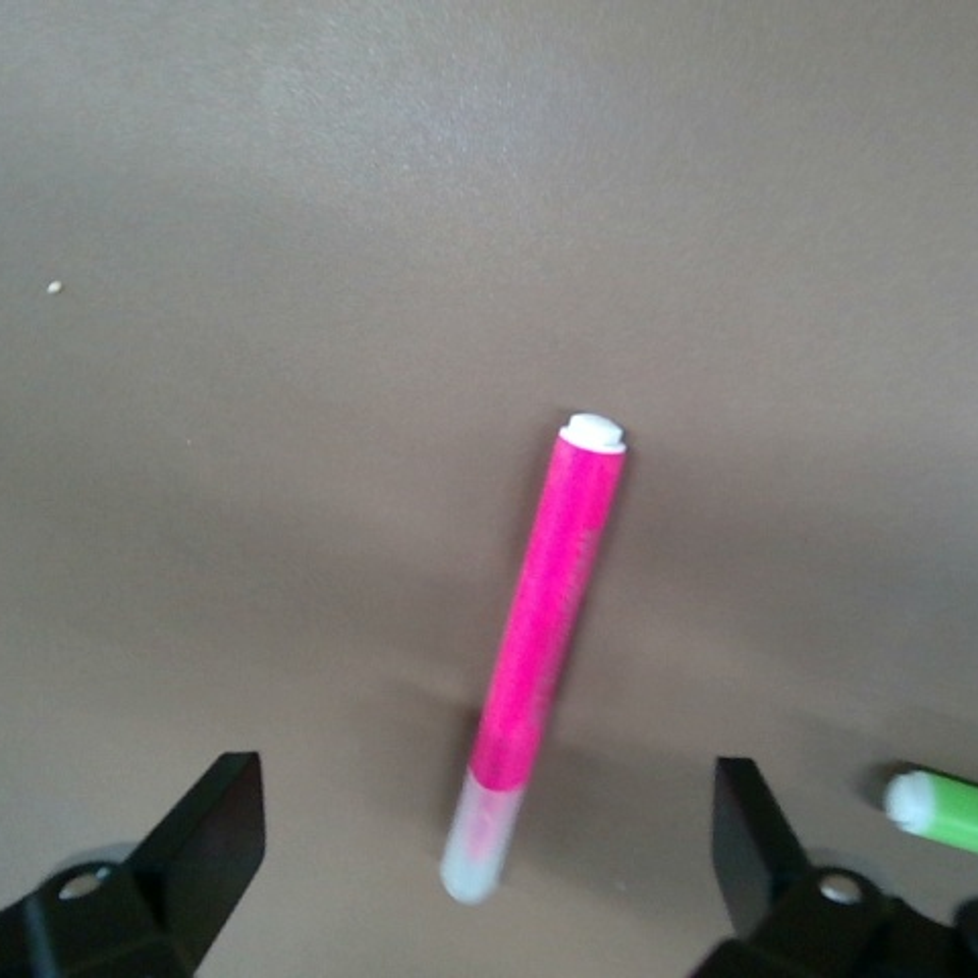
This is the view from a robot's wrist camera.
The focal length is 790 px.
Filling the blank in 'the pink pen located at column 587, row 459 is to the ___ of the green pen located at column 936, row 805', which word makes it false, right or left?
right
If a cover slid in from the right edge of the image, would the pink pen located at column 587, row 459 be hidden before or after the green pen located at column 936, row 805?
after
